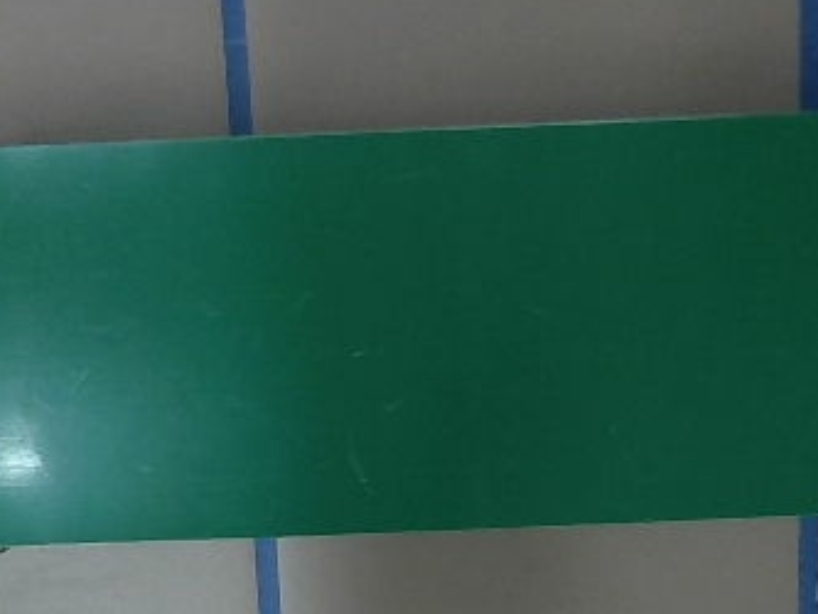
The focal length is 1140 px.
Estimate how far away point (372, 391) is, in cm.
42.7
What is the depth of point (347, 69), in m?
0.479
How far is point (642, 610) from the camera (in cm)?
50.7
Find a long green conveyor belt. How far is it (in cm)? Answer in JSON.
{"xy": [794, 313], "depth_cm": 42.3}
